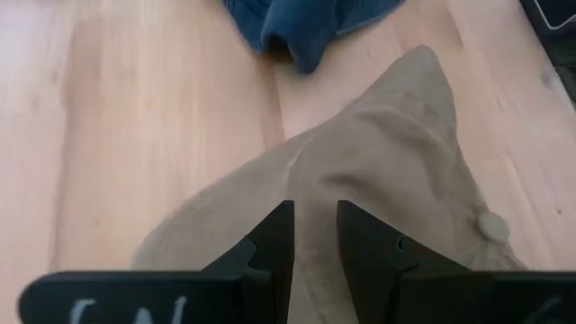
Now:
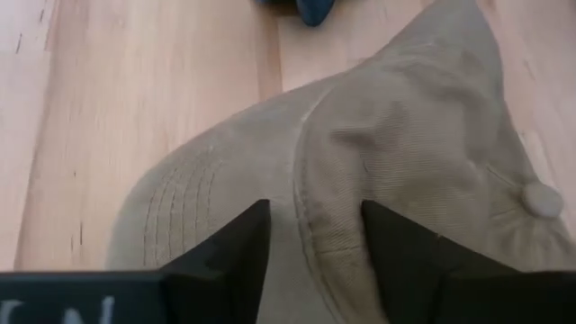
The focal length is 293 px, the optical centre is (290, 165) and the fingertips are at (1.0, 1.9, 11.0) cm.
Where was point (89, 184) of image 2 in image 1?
[112, 229]
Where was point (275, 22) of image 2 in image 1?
[272, 69]
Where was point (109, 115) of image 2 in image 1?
[125, 165]
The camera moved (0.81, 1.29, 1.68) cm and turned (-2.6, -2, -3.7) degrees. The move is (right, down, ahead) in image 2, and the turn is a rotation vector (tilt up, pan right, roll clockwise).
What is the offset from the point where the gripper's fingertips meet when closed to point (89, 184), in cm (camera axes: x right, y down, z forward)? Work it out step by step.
Same point in image 1: (112, 229)
Lens distortion: small
With the camera's turn undone = (112, 229) rotated by (2.6, 2, 3.7) degrees = (124, 203)
Parallax in x = 124 - 89 = 35 px
Pixels from centre = 124 - 290 = -166 px
Depth = (focal length × move right - pixels from centre × move ahead) / parallax = (293 × 0.81 - (-166) × 1.68) / 35 = (237.33 - (-278.88)) / 35 = 516.21 / 35 = 14.7 cm
Right of the camera = (x - centre x) × depth / focal length = (89 - 290) × 14.7 / 293 = -10.1 cm
Down from the camera = (y - centre y) × depth / focal length = (184 - 165) × 14.7 / 293 = 1.0 cm
Offset = (right, down, depth) - fingertips = (-10.1, 1.0, 14.7) - (1.0, 1.9, 11.0) = (-11.1, -0.9, 3.7) cm
Between the fingers? no
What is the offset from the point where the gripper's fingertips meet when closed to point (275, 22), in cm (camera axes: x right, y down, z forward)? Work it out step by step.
Same point in image 1: (272, 69)
Lens distortion: small
With the camera's turn undone = (272, 69) rotated by (2.6, 2, 3.7) degrees = (289, 54)
Parallax in y = 54 - 22 = 32 px
Pixels from centre = 54 - 165 = -111 px
Depth = (focal length × move down - pixels from centre × move ahead) / parallax = (293 × 1.29 - (-111) × 1.68) / 32 = (377.97 - (-186.48)) / 32 = 564.45 / 32 = 17.6 cm
Right of the camera = (x - centre x) × depth / focal length = (275 - 290) × 17.6 / 293 = -0.9 cm
Down from the camera = (y - centre y) × depth / focal length = (22 - 165) × 17.6 / 293 = -8.6 cm
Offset = (right, down, depth) - fingertips = (-0.9, -8.6, 17.6) - (1.0, 1.9, 11.0) = (-1.9, -10.5, 6.6) cm
Between the fingers? no
